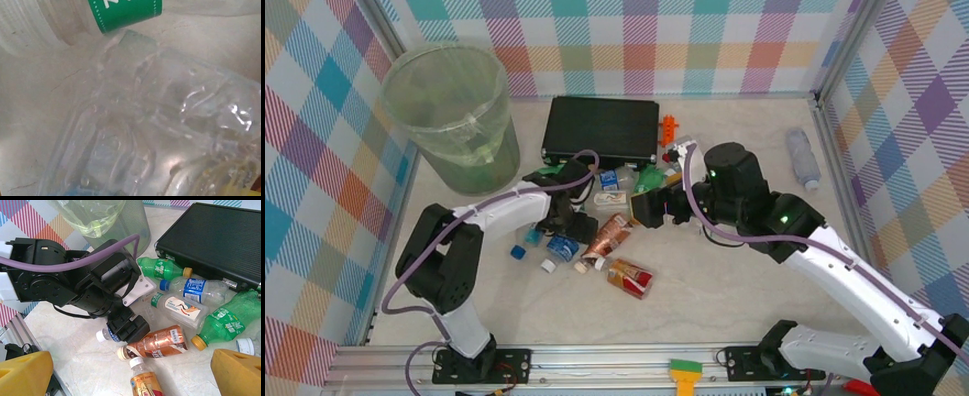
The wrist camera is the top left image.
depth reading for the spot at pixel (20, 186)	11.9 cm
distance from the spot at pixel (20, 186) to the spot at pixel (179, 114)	8.5 cm
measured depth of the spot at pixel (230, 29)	11.2 cm
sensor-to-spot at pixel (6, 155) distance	11.5 cm
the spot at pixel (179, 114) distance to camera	10.6 cm
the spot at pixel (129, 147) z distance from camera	10.1 cm
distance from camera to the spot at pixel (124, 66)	10.9 cm
